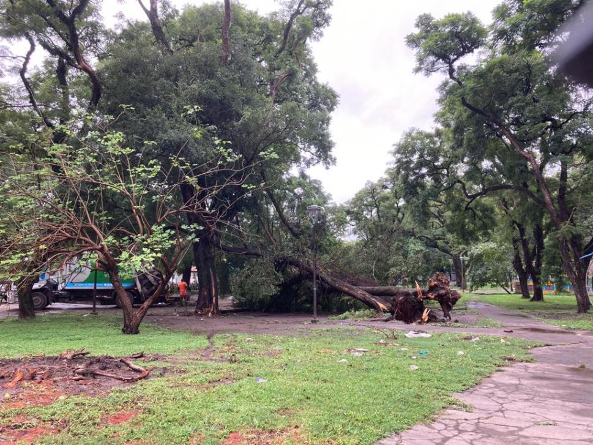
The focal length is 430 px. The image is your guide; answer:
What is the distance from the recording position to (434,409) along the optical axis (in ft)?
14.7

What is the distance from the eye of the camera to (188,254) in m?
22.2

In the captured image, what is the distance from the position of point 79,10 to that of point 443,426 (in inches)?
618

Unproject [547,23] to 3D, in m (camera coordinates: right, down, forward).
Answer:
(8.45, -6.70, 14.37)

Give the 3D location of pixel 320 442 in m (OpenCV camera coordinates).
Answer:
(0.20, 1.83, 3.55)

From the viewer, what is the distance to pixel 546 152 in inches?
692

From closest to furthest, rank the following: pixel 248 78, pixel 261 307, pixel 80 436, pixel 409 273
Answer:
pixel 80 436 → pixel 248 78 → pixel 261 307 → pixel 409 273

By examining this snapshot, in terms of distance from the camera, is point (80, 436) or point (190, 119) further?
point (190, 119)

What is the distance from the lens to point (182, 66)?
47.3 feet

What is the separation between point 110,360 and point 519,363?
6.60 m

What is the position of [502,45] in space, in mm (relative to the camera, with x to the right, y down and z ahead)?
(7954, -6821, 16448)

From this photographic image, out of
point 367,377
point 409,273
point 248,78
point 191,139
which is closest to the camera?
point 367,377

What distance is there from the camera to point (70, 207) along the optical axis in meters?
13.2

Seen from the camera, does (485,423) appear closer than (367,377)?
Yes

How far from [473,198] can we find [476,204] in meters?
2.60

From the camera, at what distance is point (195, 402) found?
4.49 metres

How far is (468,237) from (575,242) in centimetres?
762

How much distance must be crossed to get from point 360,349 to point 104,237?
7.03 m

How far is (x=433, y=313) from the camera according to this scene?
13.8 meters

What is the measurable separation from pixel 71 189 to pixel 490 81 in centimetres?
1474

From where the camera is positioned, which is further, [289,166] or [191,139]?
[289,166]

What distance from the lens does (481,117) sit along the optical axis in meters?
17.2

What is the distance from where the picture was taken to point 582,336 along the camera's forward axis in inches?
405
